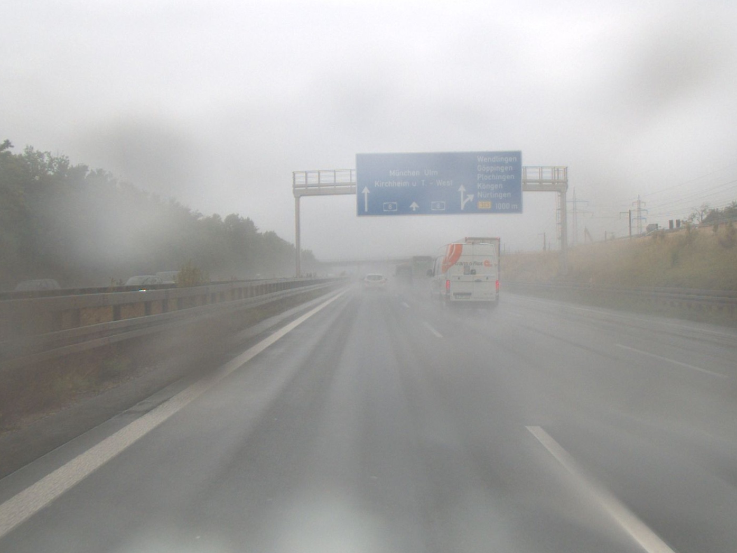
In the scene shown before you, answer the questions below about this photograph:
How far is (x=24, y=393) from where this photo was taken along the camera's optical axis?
9904 mm

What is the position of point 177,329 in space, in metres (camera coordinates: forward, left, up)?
(17.53, 3.89, -1.02)

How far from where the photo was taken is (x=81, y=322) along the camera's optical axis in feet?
40.3

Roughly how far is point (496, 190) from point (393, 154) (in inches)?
335

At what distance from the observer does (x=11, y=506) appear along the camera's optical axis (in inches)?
219

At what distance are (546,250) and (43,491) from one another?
62.6 m

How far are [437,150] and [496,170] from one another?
194 inches

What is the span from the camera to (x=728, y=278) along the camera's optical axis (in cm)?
3694

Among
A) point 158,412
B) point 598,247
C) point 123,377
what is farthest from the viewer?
point 598,247

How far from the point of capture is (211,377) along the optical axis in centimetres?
1218

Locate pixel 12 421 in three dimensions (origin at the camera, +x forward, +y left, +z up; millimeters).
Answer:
(8956, 3687, -1425)

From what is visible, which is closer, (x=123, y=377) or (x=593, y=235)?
(x=123, y=377)

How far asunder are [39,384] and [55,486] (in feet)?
14.6

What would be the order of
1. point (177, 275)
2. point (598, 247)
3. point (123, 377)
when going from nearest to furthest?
point (123, 377) → point (177, 275) → point (598, 247)

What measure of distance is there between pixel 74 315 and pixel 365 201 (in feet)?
180

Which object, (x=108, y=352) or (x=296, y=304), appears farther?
(x=296, y=304)

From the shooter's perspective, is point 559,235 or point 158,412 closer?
point 158,412

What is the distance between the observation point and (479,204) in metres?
66.7

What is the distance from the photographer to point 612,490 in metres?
6.08

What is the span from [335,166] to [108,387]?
5614cm

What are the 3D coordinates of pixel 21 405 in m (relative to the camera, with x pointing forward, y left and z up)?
(9.20, 3.69, -1.31)

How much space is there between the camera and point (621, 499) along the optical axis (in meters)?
5.78

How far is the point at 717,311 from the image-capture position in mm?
30365
